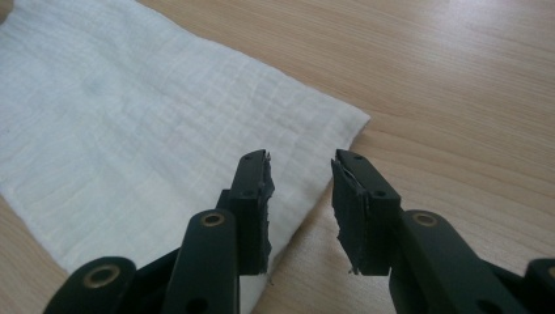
[INFO] greater camera distance (the point at x=178, y=17, the point at x=106, y=191): The point at x=178, y=17
[INFO] viewer distance to the point at x=327, y=28: 0.20 m
[INFO] the point at x=466, y=213 z distance from camera: 0.13 m
